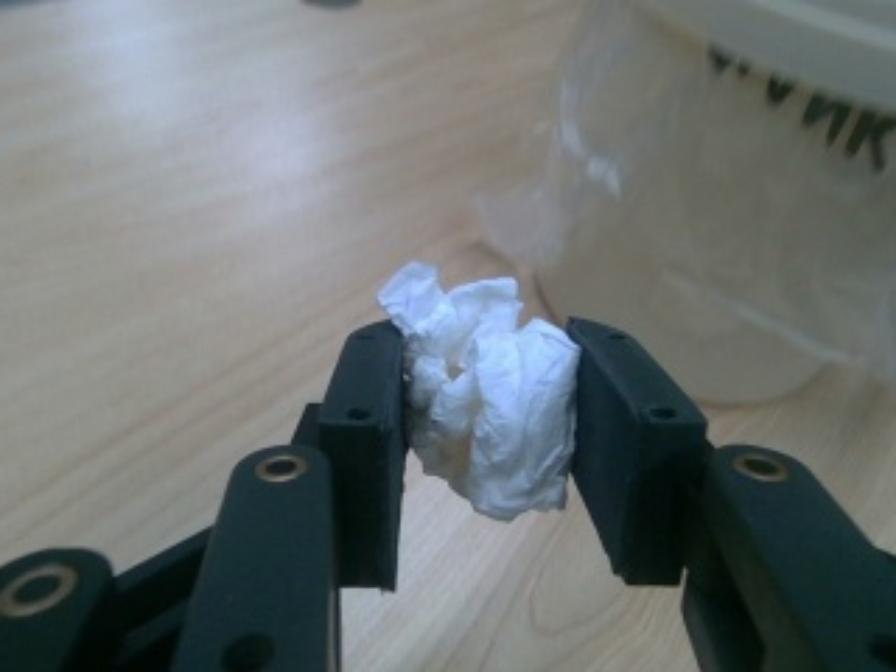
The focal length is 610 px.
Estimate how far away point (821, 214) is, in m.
0.160
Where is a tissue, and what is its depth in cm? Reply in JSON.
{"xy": [491, 371], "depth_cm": 9.2}
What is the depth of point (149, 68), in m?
0.360
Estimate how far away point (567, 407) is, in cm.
9.5
